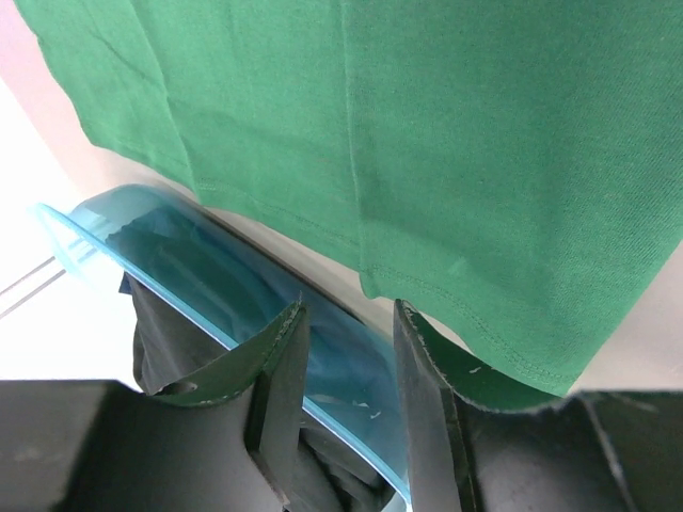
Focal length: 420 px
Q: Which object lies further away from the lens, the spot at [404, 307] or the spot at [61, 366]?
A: spot at [61, 366]
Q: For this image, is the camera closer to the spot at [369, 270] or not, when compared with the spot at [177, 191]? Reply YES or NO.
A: YES
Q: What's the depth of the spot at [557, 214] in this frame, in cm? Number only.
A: 13.6
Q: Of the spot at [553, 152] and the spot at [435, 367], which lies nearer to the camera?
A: spot at [435, 367]
